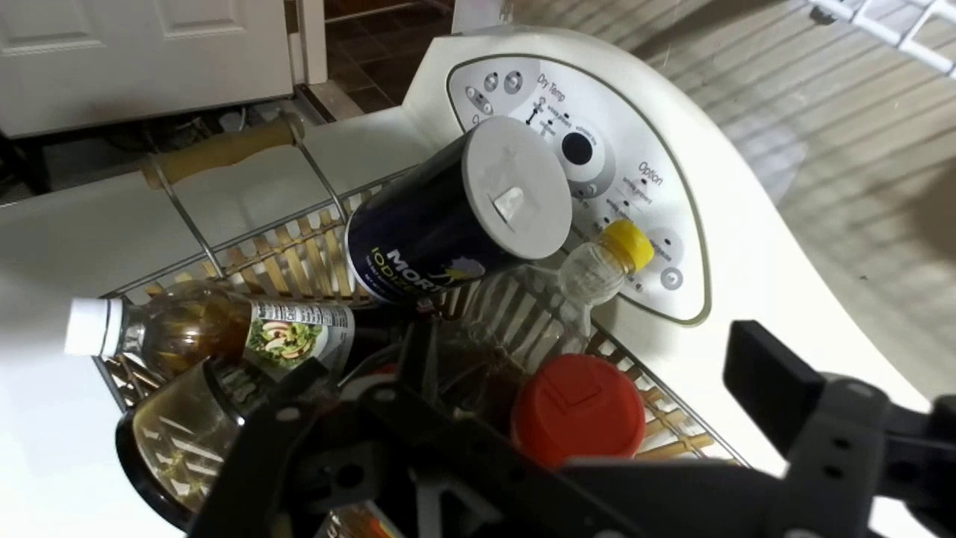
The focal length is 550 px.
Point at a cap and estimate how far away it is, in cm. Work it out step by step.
Location: (579, 408)
Edge pixels: (512, 417), (640, 400)
Size in the image = sqrt((640 - 512)**2 + (417 - 400)**2) = 129 px
Actual size ~ 6.7 cm
Depth = focal length * actual size / size in the image = 550 * 6.7 / 129 = 28.6 cm
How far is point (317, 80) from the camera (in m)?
1.933
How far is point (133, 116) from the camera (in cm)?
160.8
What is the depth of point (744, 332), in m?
0.150
